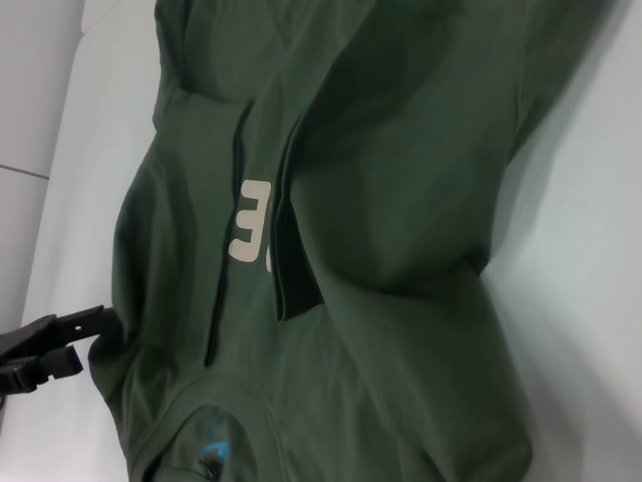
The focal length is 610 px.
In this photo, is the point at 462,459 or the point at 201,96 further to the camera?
the point at 201,96

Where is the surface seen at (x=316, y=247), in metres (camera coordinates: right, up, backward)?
(-0.004, -0.001, -0.261)

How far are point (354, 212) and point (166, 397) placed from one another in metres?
0.231

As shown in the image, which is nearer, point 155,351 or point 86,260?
point 155,351

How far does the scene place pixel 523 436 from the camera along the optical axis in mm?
219

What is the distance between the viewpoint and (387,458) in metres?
0.249

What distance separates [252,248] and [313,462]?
0.144m

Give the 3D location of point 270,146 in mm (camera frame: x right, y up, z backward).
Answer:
(-36, 63, -388)

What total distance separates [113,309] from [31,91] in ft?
1.676

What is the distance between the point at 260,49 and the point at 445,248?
243 millimetres

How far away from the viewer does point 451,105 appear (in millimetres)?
264

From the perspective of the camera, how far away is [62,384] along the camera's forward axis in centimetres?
62.8

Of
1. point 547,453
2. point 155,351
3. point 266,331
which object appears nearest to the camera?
point 547,453

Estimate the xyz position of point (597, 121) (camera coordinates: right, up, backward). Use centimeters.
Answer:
(9.7, 4.4, -22.0)

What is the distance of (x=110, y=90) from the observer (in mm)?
692

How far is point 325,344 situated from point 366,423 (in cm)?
5.1

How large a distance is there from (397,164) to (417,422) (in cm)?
11.4

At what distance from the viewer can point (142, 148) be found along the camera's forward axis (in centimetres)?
58.0

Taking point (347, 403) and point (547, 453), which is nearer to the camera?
point (547, 453)

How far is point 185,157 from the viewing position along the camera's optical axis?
457mm

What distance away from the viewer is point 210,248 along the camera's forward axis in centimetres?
41.7

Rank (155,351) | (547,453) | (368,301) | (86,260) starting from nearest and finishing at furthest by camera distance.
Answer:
(547,453) → (368,301) → (155,351) → (86,260)

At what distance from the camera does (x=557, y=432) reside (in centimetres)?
21.1
